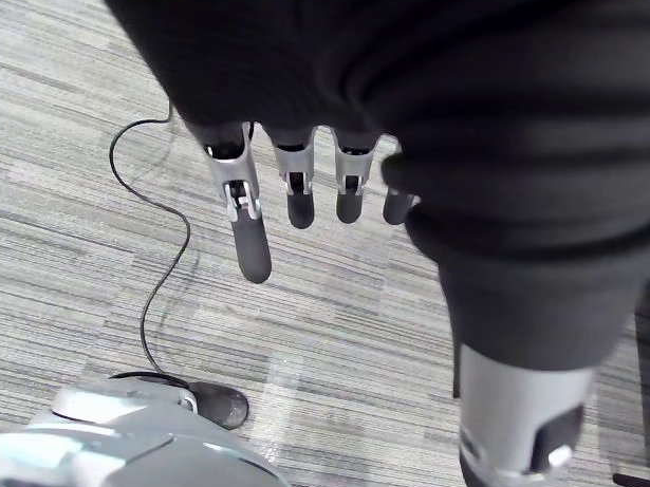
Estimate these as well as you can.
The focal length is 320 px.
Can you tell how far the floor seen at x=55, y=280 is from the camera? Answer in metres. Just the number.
0.535
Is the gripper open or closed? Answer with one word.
Open
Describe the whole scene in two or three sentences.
A robot hand with black and silver parts fills the top and right of the view, its fingers pointing down over a grey floor with fine streaks. A thin dark cable curves across the floor on the left. In the lower left corner is a smooth, shiny, pale grey object with a dark rounded piece beside it.
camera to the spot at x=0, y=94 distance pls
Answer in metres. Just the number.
0.597
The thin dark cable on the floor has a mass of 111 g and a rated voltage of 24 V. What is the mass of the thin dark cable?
The thin dark cable has a mass of 111 g.
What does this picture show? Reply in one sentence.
A black and silver robot hand with its fingers extended is seen up close above a grey streaked floor, with a thin dark cable and a glossy pale object nearby.
